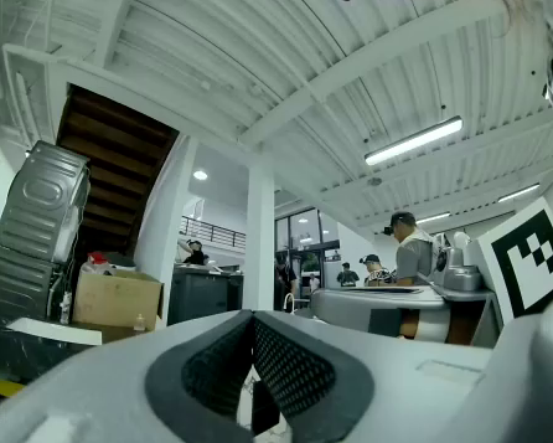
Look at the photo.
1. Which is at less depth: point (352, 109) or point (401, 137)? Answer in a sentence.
Point (352, 109) is closest.
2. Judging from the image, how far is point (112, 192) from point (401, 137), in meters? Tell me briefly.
Straight line: 3.79 m.
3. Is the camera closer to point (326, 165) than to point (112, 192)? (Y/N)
N
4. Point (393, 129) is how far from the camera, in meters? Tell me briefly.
Looks like 2.00 m.
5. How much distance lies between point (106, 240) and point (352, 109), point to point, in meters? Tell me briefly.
Straight line: 3.72 m.
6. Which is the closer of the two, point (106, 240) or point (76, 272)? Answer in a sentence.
Point (76, 272) is nearer the lens.
